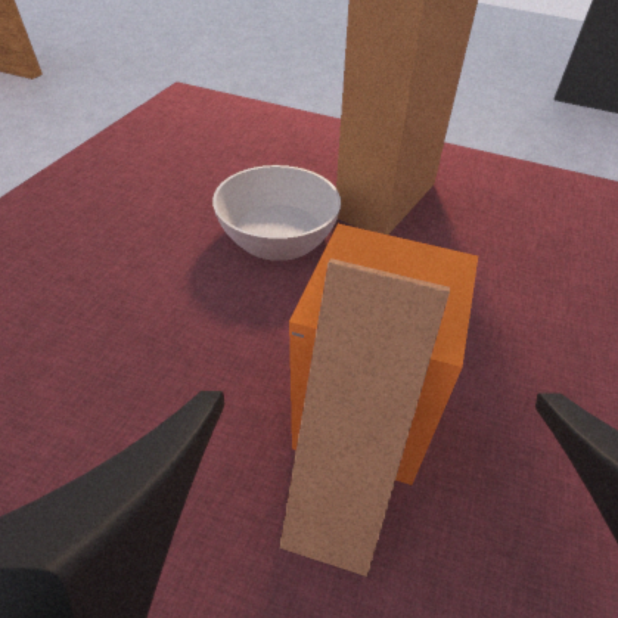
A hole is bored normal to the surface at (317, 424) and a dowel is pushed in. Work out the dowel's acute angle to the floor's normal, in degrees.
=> 66
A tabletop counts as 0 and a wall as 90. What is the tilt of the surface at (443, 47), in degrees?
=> 90
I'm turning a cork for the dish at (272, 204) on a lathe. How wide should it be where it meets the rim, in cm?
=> 11.4
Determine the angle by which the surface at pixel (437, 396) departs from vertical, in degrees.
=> 0
